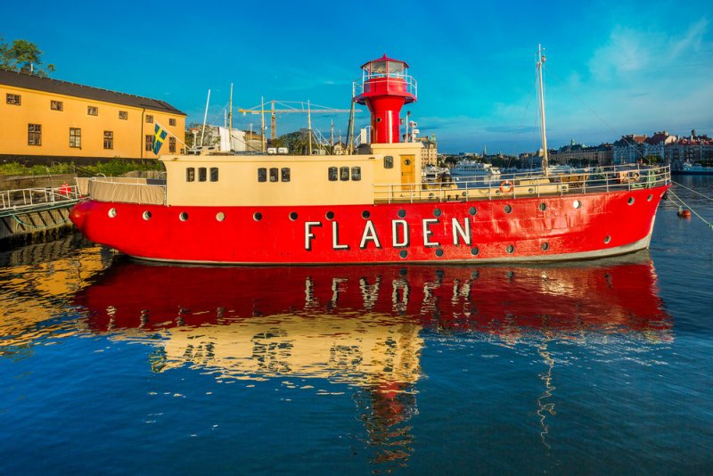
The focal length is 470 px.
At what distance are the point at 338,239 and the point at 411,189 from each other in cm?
444

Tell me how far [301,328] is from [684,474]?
9691 millimetres

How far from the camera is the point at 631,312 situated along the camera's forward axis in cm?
1526

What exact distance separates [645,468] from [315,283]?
1394 cm

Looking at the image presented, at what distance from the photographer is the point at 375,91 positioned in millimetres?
25156

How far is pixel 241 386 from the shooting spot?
33.1 ft

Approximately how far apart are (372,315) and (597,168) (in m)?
21.4

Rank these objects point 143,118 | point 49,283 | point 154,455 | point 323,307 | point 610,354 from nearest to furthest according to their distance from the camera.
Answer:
point 154,455 < point 610,354 < point 323,307 < point 49,283 < point 143,118

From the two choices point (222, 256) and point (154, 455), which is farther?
point (222, 256)

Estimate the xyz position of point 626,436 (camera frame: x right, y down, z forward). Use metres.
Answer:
(4.64, 3.40, 7.99)

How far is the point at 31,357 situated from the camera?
11.8 meters

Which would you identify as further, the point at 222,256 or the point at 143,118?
the point at 143,118

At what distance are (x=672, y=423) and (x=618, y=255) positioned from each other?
17851 mm

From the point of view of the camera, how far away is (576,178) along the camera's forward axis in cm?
2795

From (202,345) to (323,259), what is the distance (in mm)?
10109

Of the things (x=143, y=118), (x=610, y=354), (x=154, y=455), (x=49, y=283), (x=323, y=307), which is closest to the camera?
(x=154, y=455)

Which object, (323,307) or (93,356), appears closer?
(93,356)

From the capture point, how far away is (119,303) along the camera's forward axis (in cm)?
1719

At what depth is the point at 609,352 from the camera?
11.6 m

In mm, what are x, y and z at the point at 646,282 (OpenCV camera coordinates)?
(12079, 1837, 19375)

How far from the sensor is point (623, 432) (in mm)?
8086

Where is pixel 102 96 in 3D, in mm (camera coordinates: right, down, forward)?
(-27887, -15482, 51000)

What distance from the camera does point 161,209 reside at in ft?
73.6
